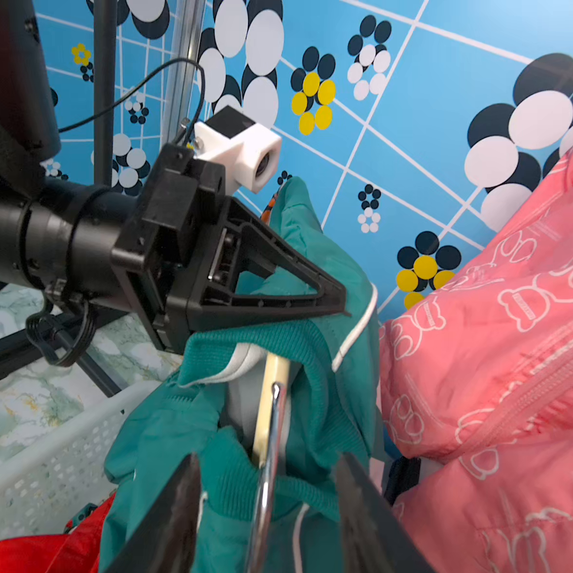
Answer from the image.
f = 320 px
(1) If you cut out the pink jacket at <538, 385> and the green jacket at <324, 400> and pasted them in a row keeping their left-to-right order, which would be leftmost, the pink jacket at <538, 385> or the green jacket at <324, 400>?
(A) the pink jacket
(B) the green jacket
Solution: (B) the green jacket
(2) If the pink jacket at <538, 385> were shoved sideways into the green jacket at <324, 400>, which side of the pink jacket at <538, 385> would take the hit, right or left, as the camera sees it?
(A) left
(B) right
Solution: (A) left
